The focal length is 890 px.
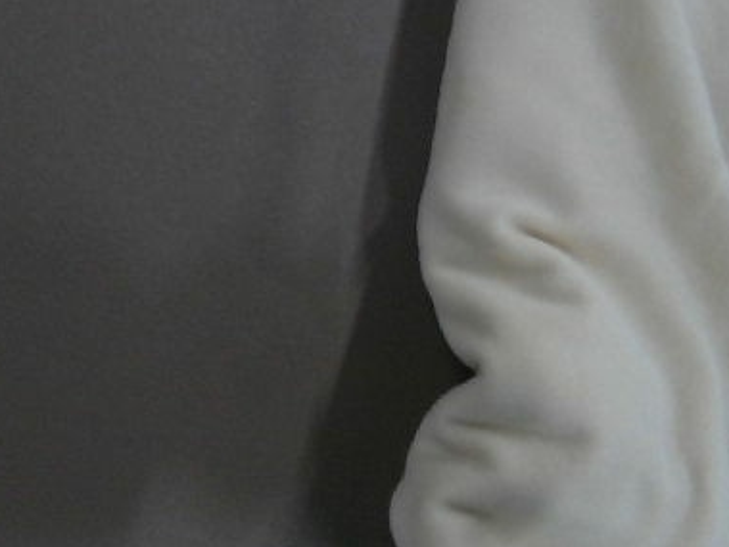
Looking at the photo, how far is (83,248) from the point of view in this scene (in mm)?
136

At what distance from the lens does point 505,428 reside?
14.6 centimetres

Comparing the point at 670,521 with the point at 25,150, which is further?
the point at 670,521

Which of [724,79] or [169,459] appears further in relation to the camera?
[724,79]

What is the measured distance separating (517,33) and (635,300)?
54 mm

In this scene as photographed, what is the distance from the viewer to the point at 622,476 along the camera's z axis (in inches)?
6.22

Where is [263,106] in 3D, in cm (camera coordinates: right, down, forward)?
(-1.6, -2.7, 14.2)

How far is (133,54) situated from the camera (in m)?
0.134

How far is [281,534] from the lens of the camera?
15.5 centimetres

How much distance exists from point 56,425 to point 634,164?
106mm

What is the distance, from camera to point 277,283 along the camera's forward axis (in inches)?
5.81

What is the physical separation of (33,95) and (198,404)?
0.053m

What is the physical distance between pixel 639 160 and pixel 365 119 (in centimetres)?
5.2

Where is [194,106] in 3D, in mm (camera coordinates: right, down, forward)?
(-26, -26, 139)

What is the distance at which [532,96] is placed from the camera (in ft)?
0.490

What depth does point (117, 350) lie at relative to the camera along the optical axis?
5.53 inches

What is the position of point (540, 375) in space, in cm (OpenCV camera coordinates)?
(2.9, 1.7, 14.8)

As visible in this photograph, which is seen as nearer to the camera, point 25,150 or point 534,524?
point 25,150

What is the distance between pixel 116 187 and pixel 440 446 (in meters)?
0.065

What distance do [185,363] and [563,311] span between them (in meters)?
0.063

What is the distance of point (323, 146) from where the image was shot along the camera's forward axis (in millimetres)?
147
